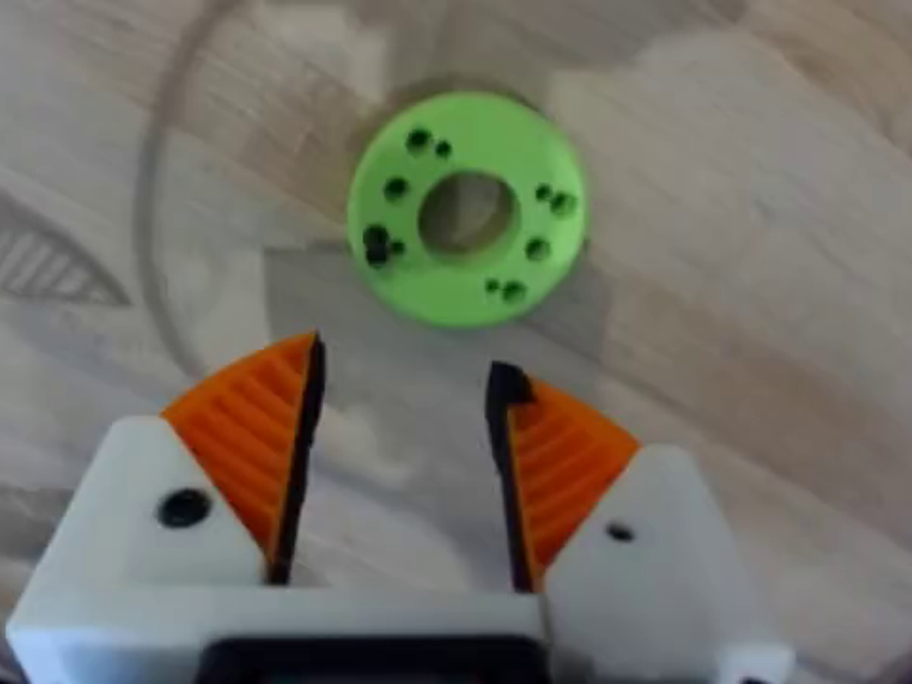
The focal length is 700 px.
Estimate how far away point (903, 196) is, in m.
0.28
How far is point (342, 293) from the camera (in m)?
0.28
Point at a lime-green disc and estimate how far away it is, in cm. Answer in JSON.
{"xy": [468, 132], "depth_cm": 24.1}
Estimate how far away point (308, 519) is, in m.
0.33
